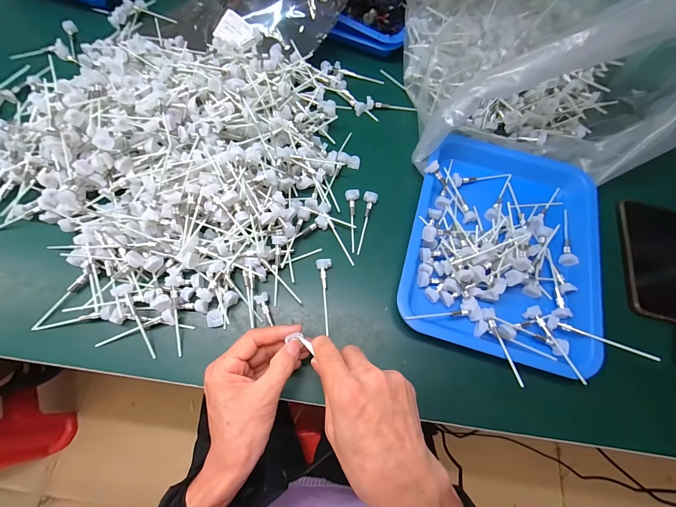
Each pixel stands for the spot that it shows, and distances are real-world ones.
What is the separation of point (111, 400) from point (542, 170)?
1.297 metres

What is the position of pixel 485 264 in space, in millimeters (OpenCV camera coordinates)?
(167, 13, 340)

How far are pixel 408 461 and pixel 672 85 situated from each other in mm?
579

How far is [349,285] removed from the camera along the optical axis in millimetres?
366

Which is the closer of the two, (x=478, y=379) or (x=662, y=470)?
(x=478, y=379)

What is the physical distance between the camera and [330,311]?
0.349 m

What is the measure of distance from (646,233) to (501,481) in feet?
2.926

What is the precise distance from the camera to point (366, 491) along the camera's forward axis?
200mm

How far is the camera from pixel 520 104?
1.453ft

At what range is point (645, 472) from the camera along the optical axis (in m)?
1.056

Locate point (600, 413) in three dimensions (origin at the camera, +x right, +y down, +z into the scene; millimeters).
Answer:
(293, 178, 333)

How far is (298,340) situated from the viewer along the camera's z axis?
281 mm

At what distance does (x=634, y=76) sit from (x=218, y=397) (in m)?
0.684

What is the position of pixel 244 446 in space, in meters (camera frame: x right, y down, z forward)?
(-0.072, 0.148, 0.230)

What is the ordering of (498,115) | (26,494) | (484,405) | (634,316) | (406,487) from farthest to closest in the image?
1. (26,494)
2. (498,115)
3. (634,316)
4. (484,405)
5. (406,487)

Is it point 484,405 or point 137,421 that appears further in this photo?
point 137,421

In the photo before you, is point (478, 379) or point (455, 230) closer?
point (478, 379)

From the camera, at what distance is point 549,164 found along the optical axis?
427 millimetres

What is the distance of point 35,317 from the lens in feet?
1.125

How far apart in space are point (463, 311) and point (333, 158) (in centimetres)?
26.6

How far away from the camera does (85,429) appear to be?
3.072ft

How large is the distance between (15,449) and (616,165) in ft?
4.903

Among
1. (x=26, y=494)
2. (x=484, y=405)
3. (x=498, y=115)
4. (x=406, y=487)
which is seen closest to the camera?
(x=406, y=487)
